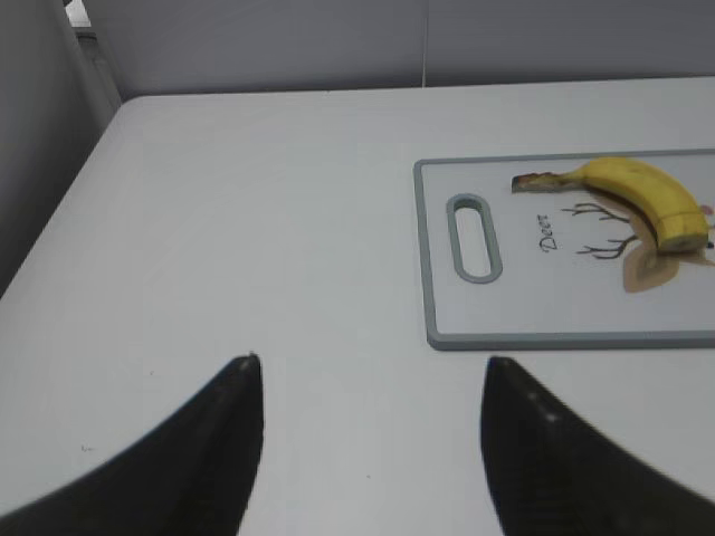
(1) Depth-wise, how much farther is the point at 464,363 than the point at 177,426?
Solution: about 319 mm
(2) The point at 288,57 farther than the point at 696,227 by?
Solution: about 244 mm
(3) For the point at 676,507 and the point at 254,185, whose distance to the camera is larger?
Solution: the point at 254,185
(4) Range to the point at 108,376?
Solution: about 415 mm
